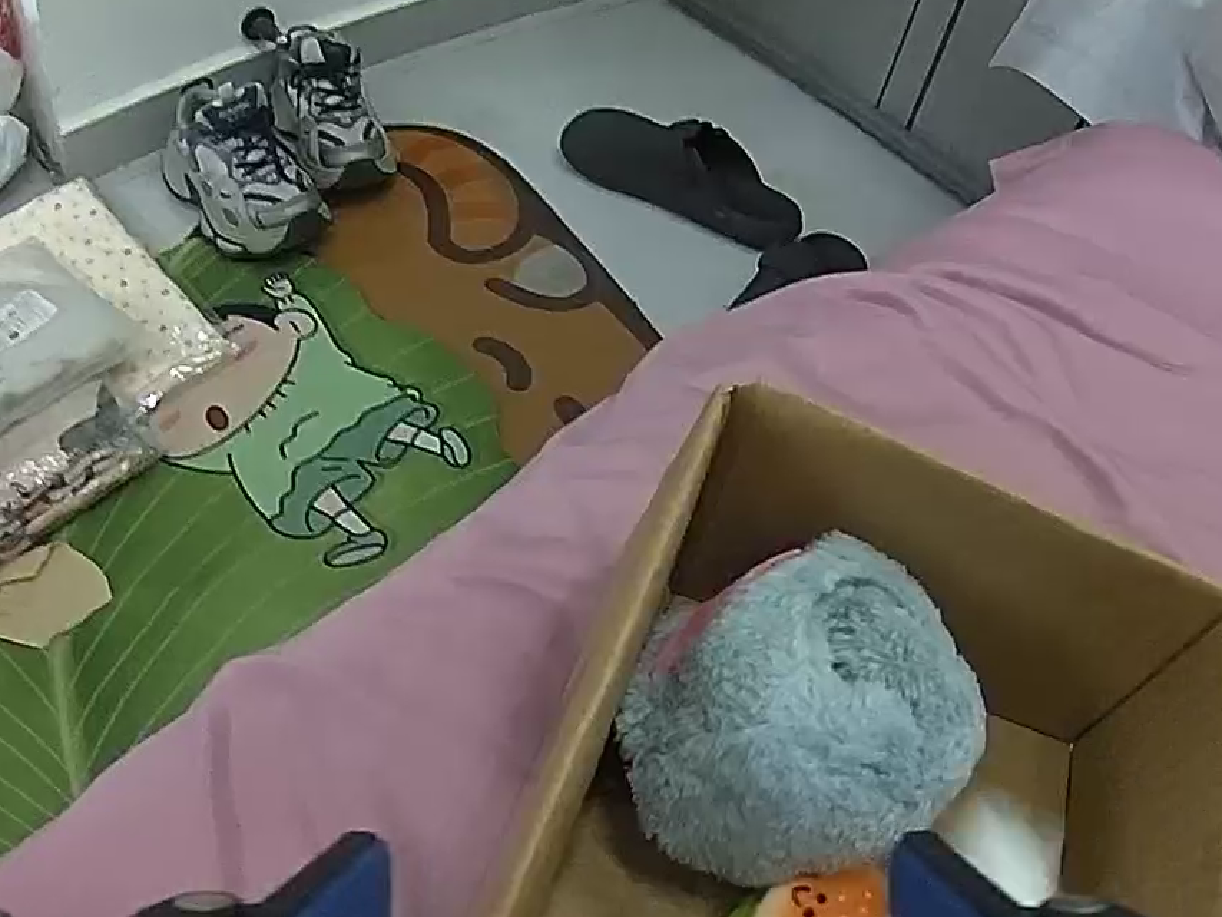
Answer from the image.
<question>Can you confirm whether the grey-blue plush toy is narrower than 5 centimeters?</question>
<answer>no</answer>
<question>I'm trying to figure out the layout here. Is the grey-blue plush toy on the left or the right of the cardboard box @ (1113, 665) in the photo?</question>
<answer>left</answer>
